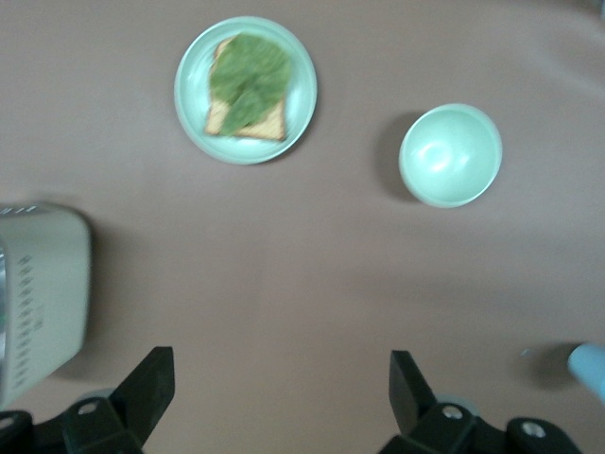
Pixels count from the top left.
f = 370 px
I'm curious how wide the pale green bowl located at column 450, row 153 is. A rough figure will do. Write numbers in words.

Fourteen centimetres.

